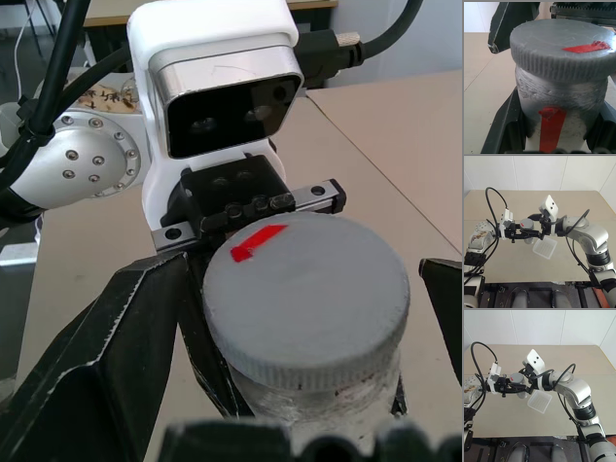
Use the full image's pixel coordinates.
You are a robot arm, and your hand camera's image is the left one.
Q1. Width across the lid at pixel [302, 297], please. I need it in m. A rough figure will do. Just the number.
A1. 0.05

